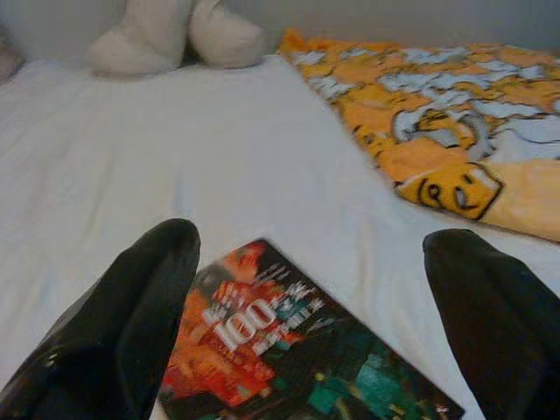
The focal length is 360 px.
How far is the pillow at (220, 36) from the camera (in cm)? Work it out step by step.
Actual span: about 19.5 cm
Edge pixels: (192, 16), (257, 63)
Apparent span = sqrt((257 - 192)^2 + (63 - 16)^2) = 80 px
Depth = focal length * actual span / apparent span = 360 * 19.5 / 80 = 87.8 cm
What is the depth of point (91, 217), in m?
0.404
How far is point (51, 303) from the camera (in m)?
0.298
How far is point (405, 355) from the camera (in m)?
0.257
